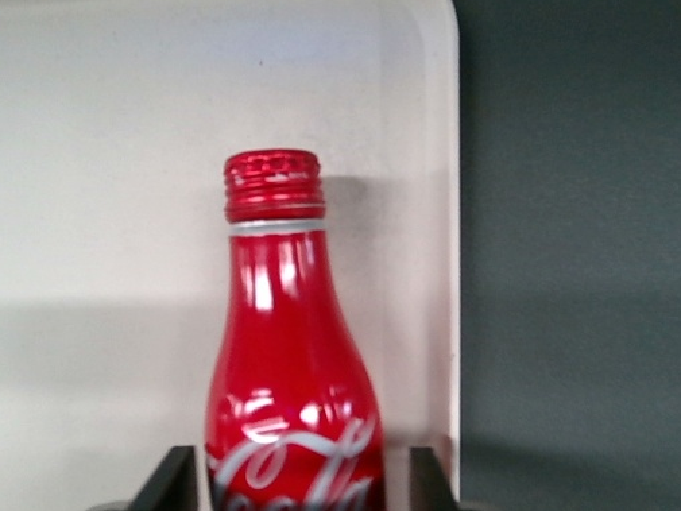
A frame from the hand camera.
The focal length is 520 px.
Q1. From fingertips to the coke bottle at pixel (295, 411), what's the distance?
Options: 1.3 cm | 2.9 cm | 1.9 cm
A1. 2.9 cm

